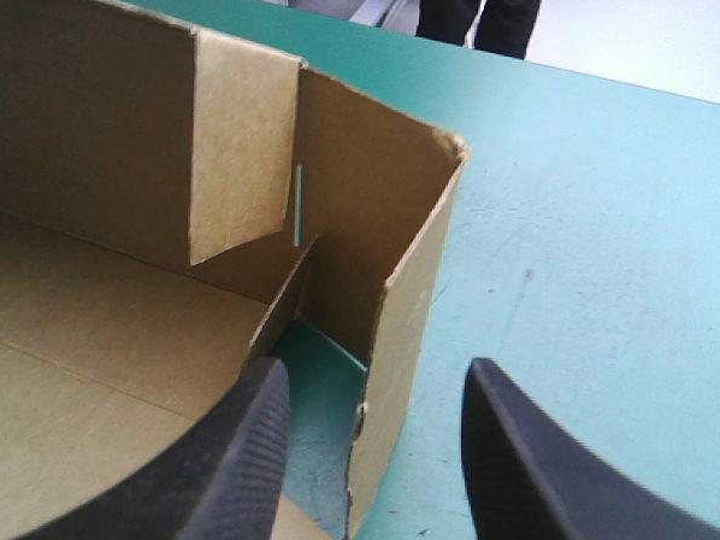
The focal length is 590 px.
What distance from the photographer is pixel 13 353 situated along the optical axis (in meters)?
0.383

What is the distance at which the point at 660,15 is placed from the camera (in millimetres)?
2285

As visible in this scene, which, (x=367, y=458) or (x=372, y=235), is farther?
(x=372, y=235)

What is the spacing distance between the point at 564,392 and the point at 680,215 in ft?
0.765

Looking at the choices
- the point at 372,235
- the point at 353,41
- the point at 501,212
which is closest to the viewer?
the point at 372,235

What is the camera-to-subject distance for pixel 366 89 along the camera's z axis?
0.639 metres

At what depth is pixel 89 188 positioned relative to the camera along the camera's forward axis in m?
0.398

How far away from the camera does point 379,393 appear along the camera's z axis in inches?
10.03

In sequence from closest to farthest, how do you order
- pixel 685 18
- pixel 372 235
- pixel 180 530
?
1. pixel 180 530
2. pixel 372 235
3. pixel 685 18

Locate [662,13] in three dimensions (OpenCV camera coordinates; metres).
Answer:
(1.185, -1.002, 2.296)

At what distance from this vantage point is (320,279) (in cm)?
38.0

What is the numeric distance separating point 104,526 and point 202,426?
0.086 ft

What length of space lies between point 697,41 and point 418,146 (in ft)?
7.772

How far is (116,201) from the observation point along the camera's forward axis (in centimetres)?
40.0

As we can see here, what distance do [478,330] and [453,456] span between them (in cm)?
9.6

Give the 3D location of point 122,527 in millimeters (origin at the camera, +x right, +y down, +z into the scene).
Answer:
(-26, 28, 66)

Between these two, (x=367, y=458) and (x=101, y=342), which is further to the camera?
(x=101, y=342)

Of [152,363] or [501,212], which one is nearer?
[152,363]

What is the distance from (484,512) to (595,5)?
2.612 metres

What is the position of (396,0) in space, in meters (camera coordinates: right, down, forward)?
(0.131, -0.960, 2.089)

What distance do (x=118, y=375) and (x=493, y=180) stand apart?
348 millimetres

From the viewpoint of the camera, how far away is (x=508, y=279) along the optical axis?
1.487 feet

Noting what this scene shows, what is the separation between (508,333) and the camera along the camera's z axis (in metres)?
0.418
